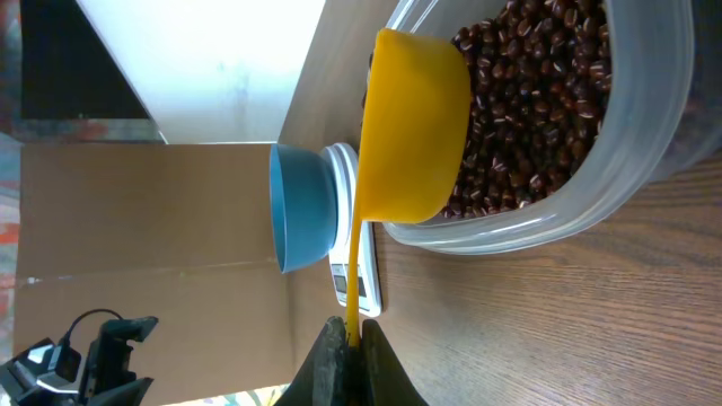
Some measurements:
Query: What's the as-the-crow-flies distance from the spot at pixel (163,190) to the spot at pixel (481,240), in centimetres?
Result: Around 123 cm.
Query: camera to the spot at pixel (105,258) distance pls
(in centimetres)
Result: Maybe 108 cm.
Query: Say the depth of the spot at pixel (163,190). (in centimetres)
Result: I'd say 117 cm.
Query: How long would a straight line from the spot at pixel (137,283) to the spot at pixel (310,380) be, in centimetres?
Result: 125 cm
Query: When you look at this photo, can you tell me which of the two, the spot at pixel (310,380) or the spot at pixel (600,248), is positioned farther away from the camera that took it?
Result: That's the spot at pixel (600,248).
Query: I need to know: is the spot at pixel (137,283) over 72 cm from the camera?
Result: Yes.
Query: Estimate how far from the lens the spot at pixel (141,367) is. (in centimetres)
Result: 107 cm, roughly.
